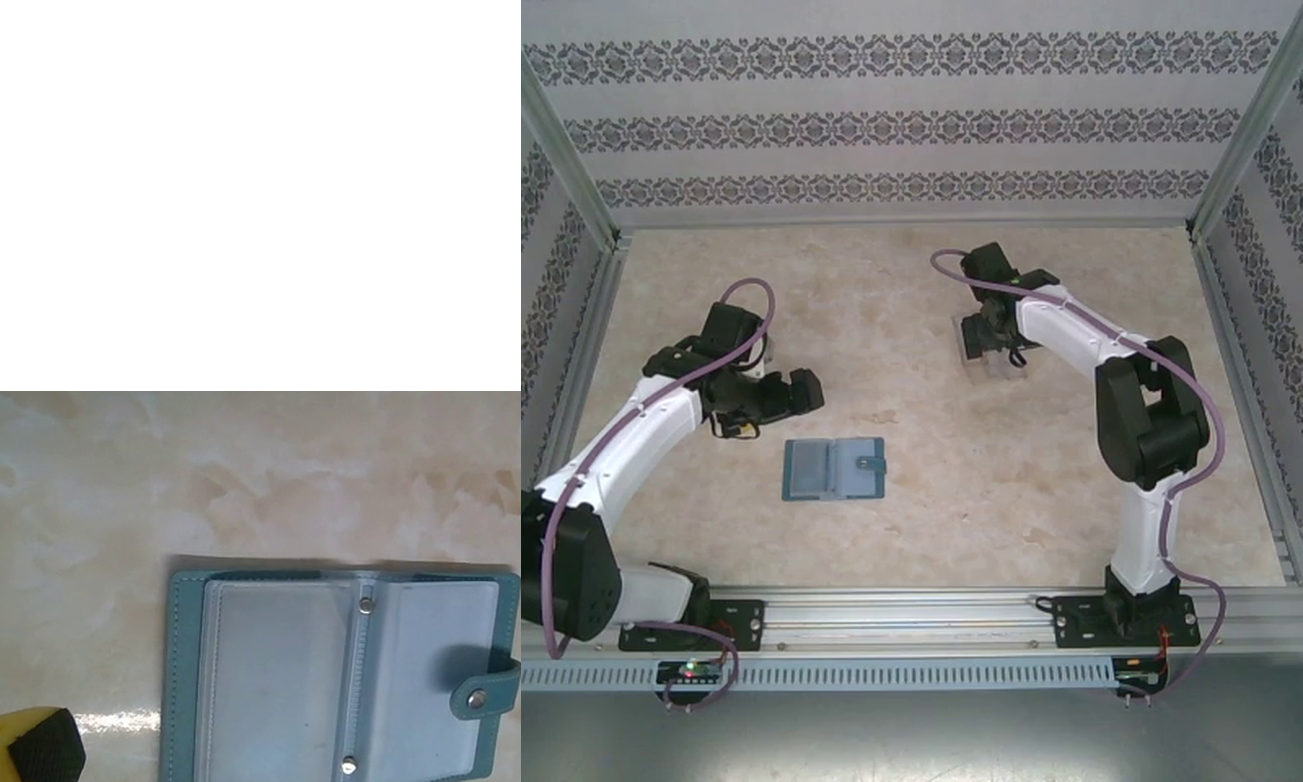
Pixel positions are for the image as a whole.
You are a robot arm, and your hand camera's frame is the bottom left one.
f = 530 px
> How far apart are the fingertips and the card holder located at <186, 702>?
Options: 118 mm | 519 mm | 193 mm | 317 mm
118 mm
